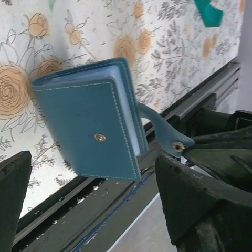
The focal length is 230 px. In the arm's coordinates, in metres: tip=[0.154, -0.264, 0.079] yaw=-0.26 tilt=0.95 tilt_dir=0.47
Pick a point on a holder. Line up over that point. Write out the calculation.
Holder: at (94, 123)
Spot straight below the gripper: (32, 133)
Offset right in the image ≈ 0.022 m
Offset up in the image ≈ 0.014 m
Image right, in the arm's axes = (cos(yaw), sin(yaw)) = (cos(-0.26), sin(-0.26)) = (0.966, -0.257)
Image up, in the arm's axes = (-sin(yaw), cos(yaw)) = (0.257, 0.966)
Move = offset right · image right + offset up · image up = 0.022 · (0.966, -0.257) + 0.014 · (0.257, 0.966) = (0.025, 0.008) m
Goal = tip + move = (0.154, -0.264) + (0.025, 0.008) = (0.179, -0.256) m
Distance to move = √(0.025² + 0.008²) = 0.026 m
Lined up before moving (within 0.02 m)? 0.026 ≥ 0.02, so no
